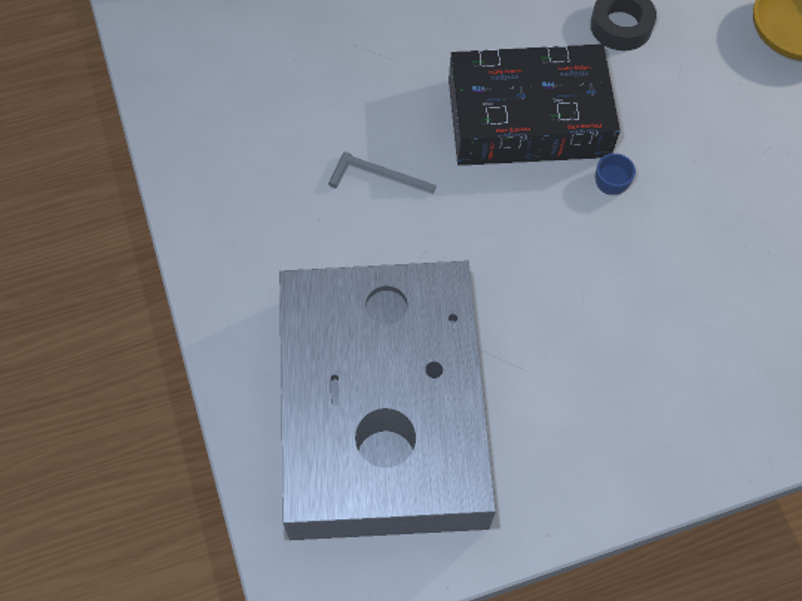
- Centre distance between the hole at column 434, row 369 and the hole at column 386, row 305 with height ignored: 60 millimetres
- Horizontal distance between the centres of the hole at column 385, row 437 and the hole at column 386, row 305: 100 millimetres
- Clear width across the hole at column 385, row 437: 42 millimetres
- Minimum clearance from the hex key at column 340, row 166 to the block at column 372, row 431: 88 millimetres
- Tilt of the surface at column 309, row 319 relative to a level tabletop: 0°
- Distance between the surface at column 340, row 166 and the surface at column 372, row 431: 230 millimetres
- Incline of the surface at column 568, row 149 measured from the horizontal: 90°
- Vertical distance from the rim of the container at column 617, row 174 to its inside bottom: 15 millimetres
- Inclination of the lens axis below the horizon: 66°
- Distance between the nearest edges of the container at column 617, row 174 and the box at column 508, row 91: 7 millimetres
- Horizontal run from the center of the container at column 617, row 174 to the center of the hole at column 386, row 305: 232 millimetres
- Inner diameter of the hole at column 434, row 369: 13 millimetres
